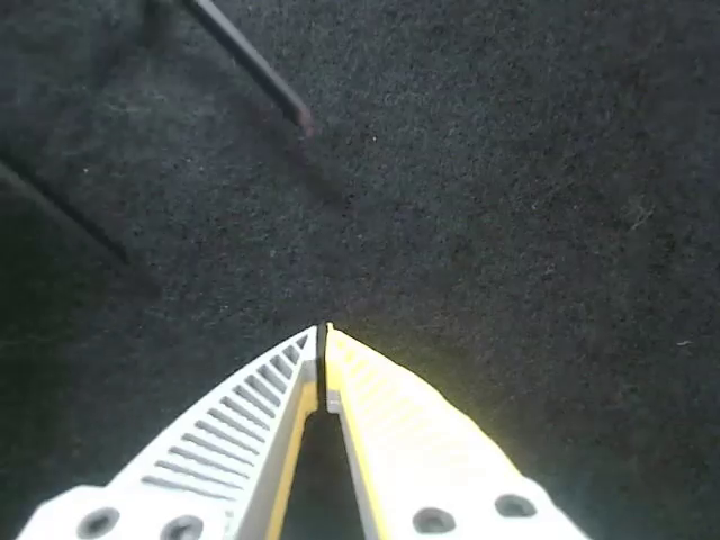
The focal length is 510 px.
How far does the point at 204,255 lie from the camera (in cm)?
13.7

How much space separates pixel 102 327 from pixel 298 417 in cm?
6.4

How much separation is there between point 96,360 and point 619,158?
149mm

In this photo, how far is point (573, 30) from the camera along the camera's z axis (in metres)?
0.138

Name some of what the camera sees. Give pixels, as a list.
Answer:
- thin black cable (249, 66)

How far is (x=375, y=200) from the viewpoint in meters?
0.137

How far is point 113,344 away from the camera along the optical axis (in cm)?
13.7

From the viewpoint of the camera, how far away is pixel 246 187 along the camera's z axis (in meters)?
0.138

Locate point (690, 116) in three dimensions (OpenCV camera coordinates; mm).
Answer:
(91, -39, 136)

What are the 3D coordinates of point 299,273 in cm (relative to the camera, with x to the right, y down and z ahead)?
(-1.3, 0.3, 13.6)

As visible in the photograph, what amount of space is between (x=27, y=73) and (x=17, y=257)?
5.1cm

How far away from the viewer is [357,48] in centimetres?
14.0

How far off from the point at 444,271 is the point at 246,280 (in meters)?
0.053

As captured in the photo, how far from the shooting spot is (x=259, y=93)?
5.50 inches

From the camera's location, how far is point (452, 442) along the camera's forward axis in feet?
0.286
